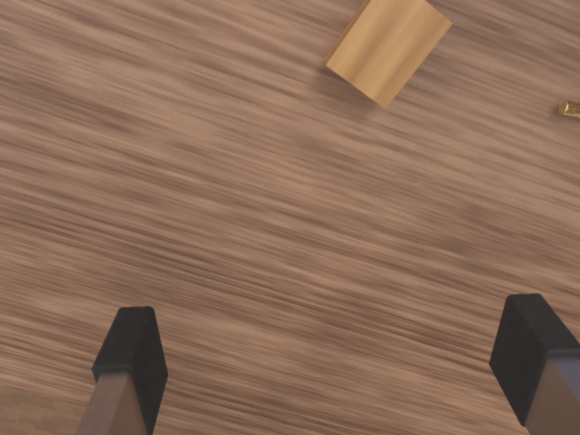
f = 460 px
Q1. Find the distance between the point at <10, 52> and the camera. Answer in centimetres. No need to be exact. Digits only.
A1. 16

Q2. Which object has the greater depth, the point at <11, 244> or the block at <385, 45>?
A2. point at <11, 244>

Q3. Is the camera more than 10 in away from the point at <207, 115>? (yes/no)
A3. No.

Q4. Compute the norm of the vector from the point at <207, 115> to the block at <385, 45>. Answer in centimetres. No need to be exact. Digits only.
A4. 7

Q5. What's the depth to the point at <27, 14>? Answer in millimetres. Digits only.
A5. 157

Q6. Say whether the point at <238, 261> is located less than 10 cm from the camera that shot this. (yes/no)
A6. No.

